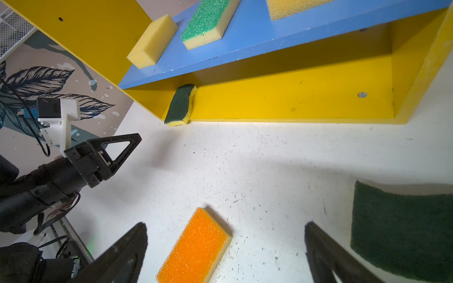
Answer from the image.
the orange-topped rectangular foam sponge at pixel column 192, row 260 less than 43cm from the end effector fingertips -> Yes
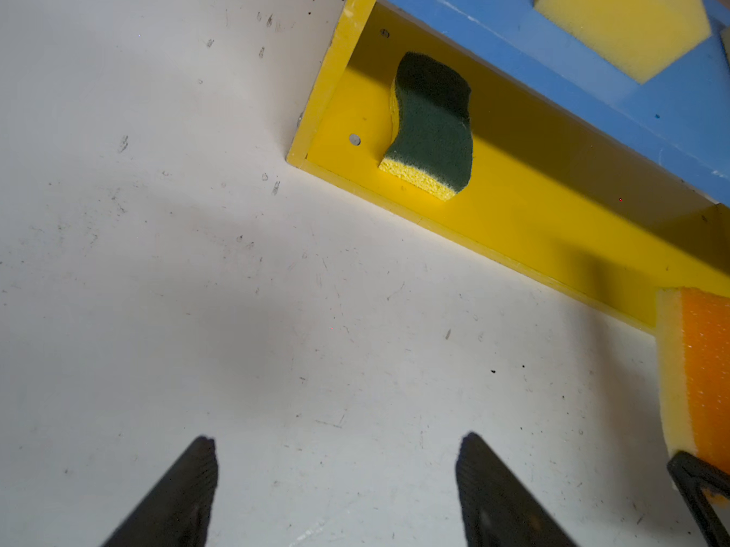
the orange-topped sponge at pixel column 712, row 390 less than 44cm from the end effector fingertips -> Yes
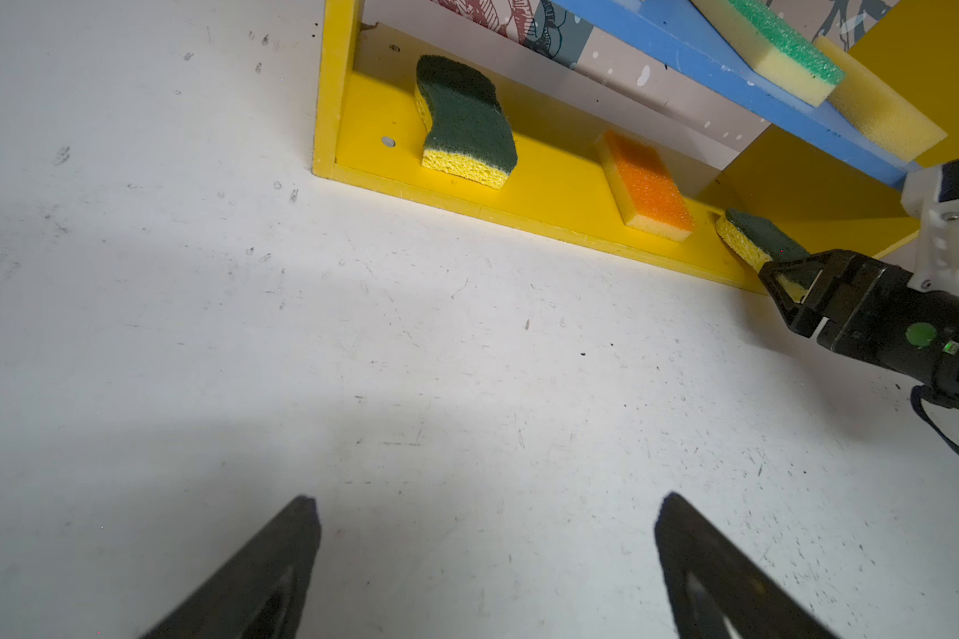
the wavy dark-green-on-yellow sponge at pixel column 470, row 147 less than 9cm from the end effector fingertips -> No
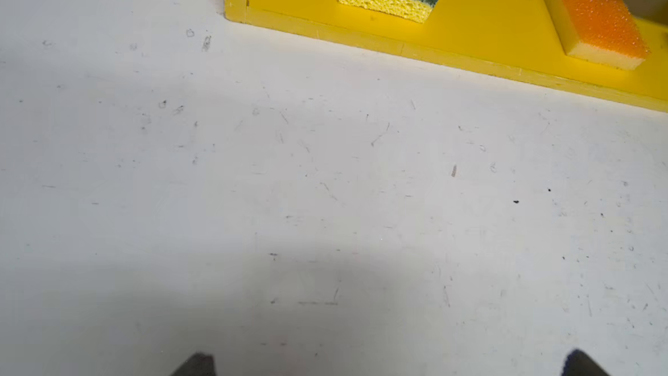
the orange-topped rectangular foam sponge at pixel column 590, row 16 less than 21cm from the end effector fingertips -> No
